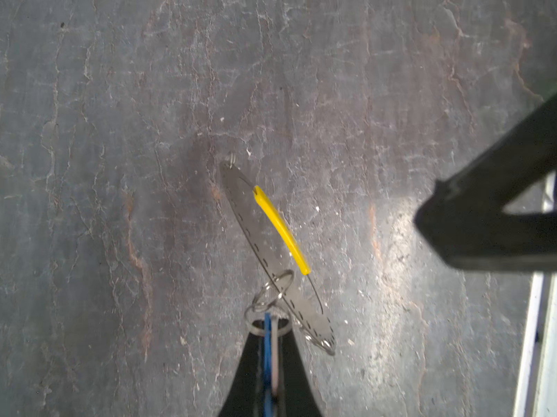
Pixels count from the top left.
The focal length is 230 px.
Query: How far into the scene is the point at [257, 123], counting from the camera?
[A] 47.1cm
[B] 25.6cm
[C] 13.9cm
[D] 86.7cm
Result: [B] 25.6cm
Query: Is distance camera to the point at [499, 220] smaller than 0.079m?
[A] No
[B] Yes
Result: [B] Yes
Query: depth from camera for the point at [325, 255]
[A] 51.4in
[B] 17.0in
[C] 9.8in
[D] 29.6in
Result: [C] 9.8in
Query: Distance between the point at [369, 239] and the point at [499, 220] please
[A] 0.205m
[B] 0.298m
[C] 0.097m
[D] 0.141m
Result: [A] 0.205m
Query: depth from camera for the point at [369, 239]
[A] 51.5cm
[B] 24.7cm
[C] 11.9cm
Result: [B] 24.7cm
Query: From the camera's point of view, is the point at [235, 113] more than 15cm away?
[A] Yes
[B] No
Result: [A] Yes
